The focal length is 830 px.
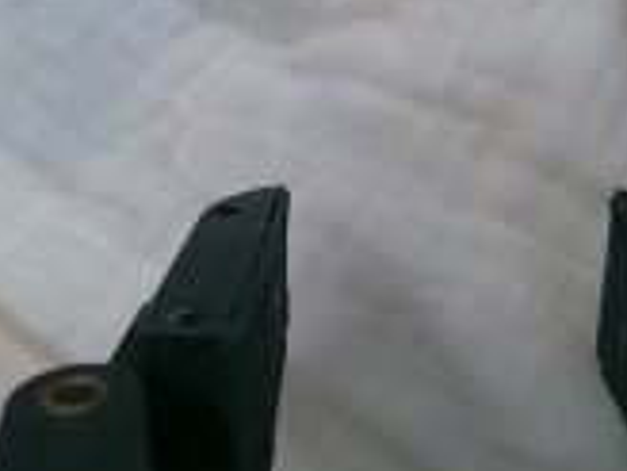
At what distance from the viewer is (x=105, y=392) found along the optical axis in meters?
0.067

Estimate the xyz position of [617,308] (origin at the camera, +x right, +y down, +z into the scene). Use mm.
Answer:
(33, 8, 89)

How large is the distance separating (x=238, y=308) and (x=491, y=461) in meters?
0.052

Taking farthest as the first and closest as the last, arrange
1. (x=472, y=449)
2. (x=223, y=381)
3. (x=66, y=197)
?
(x=66, y=197) > (x=472, y=449) > (x=223, y=381)

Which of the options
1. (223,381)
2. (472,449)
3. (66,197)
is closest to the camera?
(223,381)

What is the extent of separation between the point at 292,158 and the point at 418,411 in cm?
4.4

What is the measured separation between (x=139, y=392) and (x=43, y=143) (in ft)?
0.274

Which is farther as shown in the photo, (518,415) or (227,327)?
(518,415)

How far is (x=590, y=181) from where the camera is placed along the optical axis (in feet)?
0.368

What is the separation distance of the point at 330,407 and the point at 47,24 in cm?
8.7

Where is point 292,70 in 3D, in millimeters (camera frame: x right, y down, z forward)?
(-3, -28, 140)

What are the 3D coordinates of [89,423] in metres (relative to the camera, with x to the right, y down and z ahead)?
(-0.016, 0.014, 0.063)

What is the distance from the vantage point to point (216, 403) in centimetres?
6.9

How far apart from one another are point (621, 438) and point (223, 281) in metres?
0.062

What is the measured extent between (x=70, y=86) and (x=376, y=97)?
0.053 metres

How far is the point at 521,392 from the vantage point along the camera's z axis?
112 mm

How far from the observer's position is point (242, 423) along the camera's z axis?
0.072 meters

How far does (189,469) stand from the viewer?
2.79 inches

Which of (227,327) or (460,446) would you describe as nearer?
(227,327)

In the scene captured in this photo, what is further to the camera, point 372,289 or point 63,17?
point 63,17

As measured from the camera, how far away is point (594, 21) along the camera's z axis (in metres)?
0.126

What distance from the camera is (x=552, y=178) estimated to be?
0.387ft

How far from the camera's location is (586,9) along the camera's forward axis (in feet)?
0.411
